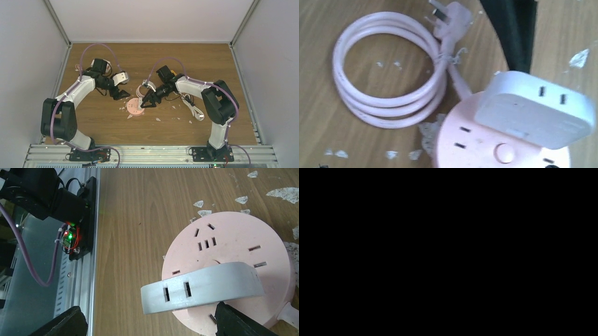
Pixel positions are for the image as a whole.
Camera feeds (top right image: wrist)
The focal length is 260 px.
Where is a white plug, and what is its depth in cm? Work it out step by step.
Location: (534, 108)
Edges: (484, 91), (593, 131)
Apparent size = sqrt((593 - 484)**2 + (131 - 91)**2) = 116 px
Real size ~ 6.4 cm
Distance = focal length * real size / apparent size = 260 * 6.4 / 116 = 14.3 cm
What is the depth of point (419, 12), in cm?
26.0
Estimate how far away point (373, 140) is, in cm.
21.1
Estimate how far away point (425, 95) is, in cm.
21.7
